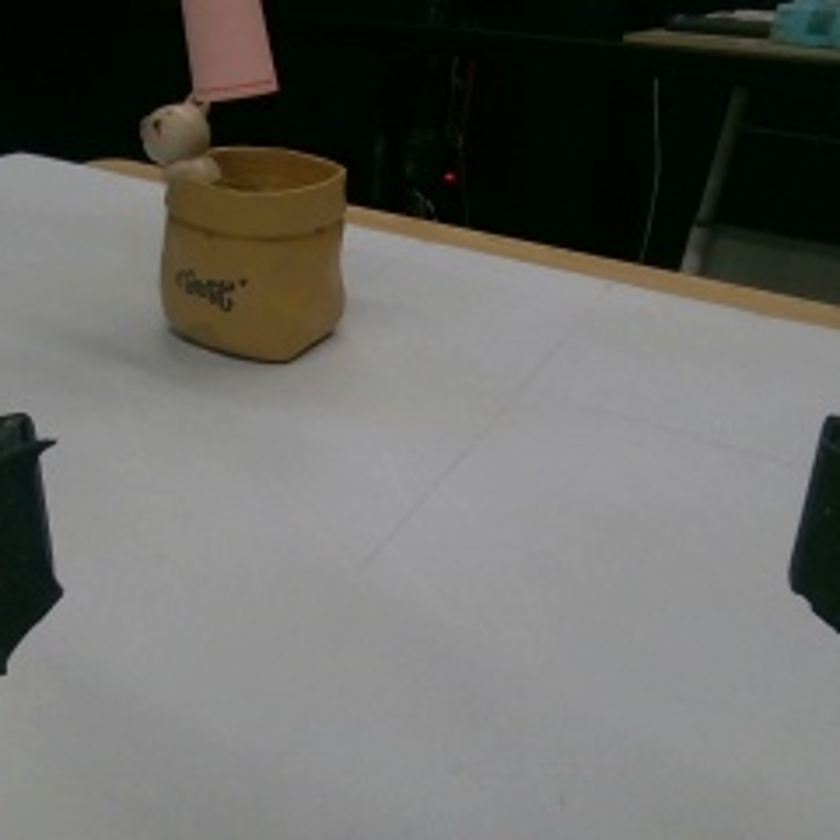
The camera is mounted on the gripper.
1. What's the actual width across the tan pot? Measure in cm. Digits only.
7.7
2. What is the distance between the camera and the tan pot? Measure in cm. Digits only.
31.0
